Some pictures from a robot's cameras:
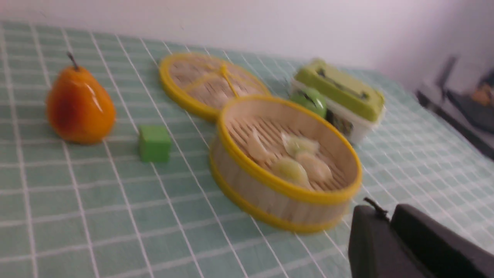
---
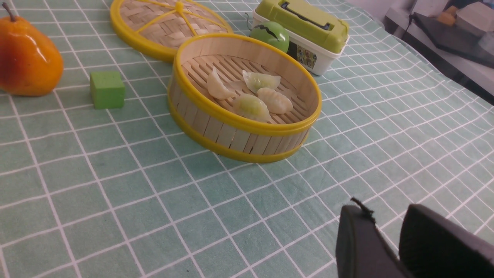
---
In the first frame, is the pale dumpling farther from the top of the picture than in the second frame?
yes
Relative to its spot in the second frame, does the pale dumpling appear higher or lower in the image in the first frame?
lower
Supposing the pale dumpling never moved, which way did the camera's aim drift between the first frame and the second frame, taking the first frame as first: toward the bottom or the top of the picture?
the bottom
